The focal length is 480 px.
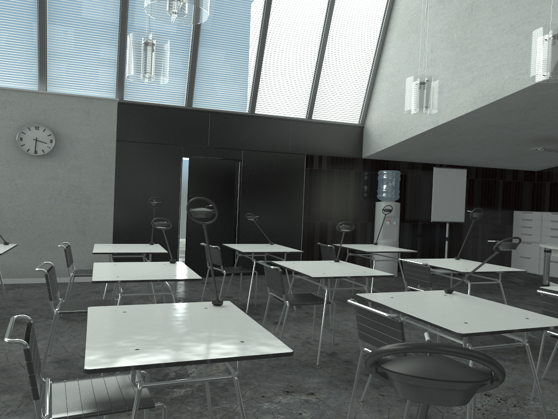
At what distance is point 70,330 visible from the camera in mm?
4226

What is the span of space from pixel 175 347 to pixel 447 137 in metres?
6.30

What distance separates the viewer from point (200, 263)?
23.8ft

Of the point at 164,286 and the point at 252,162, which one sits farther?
the point at 252,162

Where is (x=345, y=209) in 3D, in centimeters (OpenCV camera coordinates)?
(113, 0, 823)

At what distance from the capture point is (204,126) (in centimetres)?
734

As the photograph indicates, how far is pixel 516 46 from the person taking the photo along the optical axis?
5369 mm

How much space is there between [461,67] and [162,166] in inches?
170

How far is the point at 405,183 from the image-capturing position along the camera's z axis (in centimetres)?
864

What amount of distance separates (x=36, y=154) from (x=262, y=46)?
11.6 ft

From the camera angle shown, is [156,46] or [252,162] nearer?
[156,46]

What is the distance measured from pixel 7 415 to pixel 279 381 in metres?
1.59

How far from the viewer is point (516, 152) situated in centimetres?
813

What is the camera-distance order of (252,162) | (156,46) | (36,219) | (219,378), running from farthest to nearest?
(252,162)
(36,219)
(156,46)
(219,378)

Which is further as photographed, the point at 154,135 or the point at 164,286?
the point at 154,135

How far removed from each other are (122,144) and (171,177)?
824mm

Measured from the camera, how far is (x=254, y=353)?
1.71m

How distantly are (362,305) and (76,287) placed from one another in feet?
16.0

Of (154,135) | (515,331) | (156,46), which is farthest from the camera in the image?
(154,135)

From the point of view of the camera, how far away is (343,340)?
13.8ft

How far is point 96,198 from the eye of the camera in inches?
261

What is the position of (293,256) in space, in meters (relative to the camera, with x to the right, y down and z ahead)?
(0.25, 0.77, 7.94)

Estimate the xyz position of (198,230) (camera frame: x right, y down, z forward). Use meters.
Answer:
(-1.20, 0.31, 7.19)
